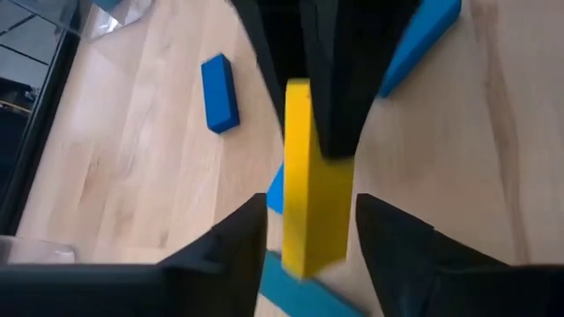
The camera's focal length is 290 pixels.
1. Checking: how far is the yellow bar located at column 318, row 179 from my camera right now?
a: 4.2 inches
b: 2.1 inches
a
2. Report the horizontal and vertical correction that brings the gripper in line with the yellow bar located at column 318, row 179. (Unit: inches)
Right: 0.1 inches / up: 0.5 inches
